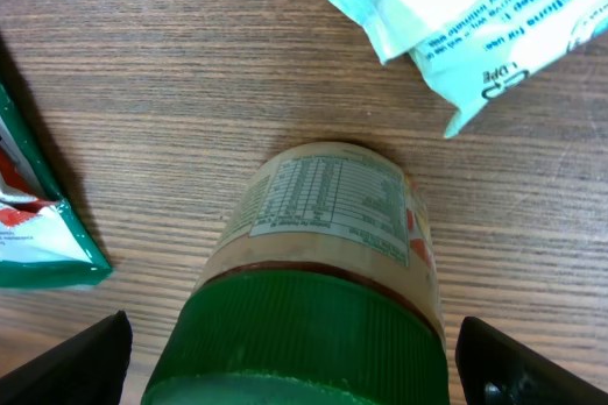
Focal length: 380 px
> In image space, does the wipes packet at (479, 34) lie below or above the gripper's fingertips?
above
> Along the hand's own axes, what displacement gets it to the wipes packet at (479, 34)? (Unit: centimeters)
right 3.5cm, then up 6.9cm, then forward 0.6cm
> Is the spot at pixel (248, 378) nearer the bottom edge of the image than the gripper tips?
yes
